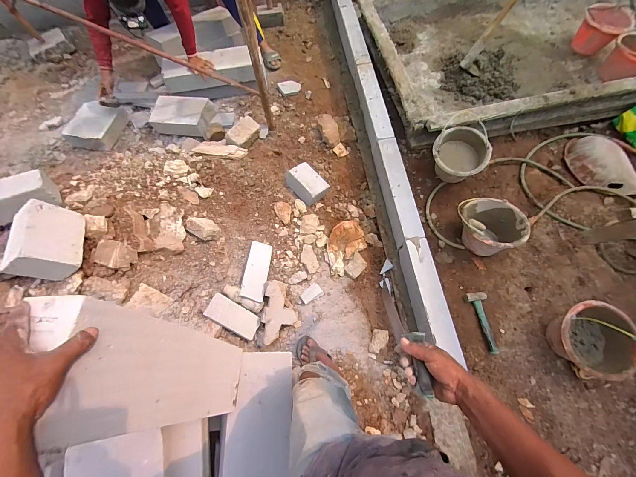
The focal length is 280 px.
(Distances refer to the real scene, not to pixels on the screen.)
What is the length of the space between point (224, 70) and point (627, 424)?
9.192 ft

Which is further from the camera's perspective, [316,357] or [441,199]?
[441,199]

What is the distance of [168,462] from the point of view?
771 mm

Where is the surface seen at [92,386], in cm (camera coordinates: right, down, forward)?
(-31.3, 20.6, 38.2)

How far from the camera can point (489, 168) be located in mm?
1759

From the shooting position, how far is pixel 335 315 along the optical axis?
130.7 centimetres

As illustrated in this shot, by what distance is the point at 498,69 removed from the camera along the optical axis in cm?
199.4

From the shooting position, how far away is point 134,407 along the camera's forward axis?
1.518 ft

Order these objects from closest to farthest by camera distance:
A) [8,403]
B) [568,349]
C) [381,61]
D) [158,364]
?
[8,403], [158,364], [568,349], [381,61]

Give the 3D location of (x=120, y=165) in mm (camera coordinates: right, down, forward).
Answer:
(-881, -328, 1227)

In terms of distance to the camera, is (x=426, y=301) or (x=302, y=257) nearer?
(x=426, y=301)

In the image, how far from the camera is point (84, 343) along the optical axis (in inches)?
13.82

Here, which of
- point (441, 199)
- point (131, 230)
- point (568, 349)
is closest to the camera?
point (131, 230)

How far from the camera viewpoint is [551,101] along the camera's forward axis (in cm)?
171.8

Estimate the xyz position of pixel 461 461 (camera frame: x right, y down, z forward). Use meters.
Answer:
(0.632, 0.985, 1.212)

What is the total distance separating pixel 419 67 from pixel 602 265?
5.828 feet

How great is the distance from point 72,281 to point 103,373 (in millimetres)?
658

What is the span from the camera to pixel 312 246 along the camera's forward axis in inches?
55.49

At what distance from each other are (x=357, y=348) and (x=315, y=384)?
62.2 centimetres

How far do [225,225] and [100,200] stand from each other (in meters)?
0.469

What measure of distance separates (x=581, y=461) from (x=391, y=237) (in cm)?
127.8

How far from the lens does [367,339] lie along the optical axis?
4.296 ft

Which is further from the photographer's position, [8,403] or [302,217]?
[302,217]
